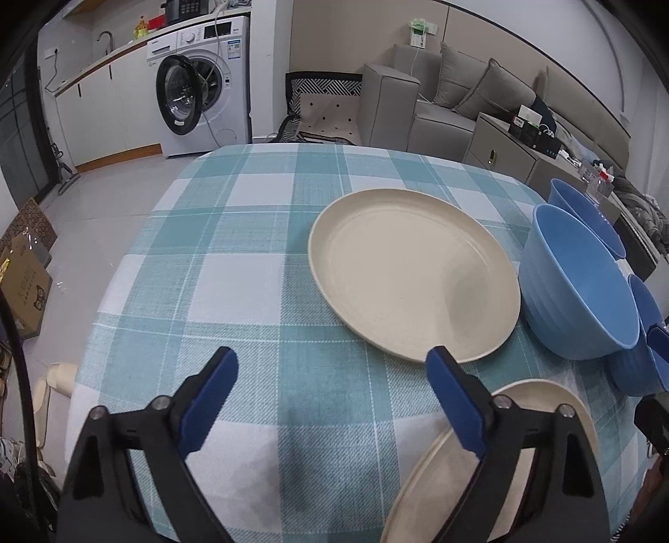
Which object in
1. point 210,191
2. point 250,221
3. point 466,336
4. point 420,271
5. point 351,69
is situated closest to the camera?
point 466,336

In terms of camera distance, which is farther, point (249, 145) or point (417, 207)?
point (249, 145)

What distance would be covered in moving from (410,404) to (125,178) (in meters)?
1.904

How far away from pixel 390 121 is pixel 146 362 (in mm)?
1251

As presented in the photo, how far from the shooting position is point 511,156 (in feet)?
2.082

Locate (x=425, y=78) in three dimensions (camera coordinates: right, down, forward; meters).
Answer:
(0.625, -1.335, 1.246)

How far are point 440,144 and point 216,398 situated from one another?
53.03 inches

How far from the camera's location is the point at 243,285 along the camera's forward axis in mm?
206

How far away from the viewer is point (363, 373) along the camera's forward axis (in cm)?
16.8

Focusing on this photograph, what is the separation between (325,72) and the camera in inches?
54.05

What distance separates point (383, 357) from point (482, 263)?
0.150 m

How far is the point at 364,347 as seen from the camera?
0.594 feet

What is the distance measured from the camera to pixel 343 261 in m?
0.226

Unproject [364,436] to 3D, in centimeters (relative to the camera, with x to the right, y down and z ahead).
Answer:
(2.1, 10.1, 14.0)

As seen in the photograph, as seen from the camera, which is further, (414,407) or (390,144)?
(390,144)

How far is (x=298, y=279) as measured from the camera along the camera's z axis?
0.215m

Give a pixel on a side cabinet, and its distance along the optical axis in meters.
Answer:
[502, 142], 0.669 meters

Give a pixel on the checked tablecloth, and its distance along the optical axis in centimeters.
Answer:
[251,258], 22.5 centimeters

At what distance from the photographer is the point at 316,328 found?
7.38 inches

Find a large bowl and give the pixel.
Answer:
[581, 284]
